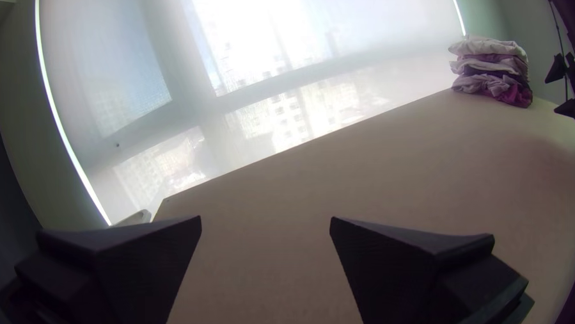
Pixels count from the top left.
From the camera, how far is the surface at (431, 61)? 72.9 cm
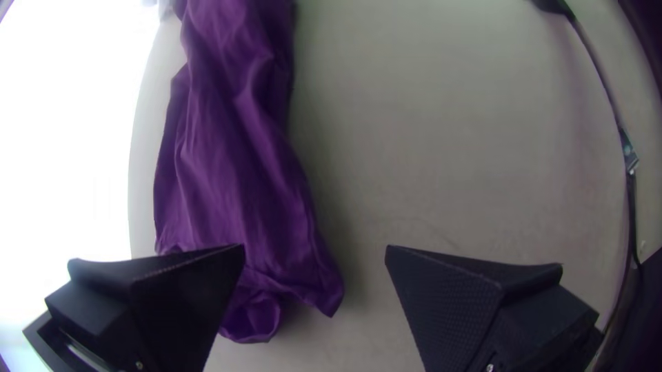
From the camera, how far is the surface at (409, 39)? 14.7 cm
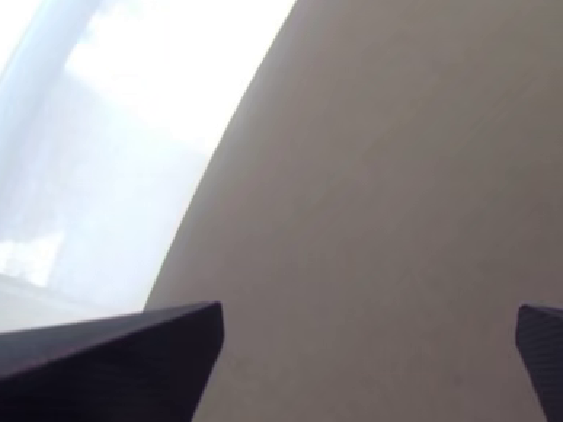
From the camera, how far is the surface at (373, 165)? 38.0 cm
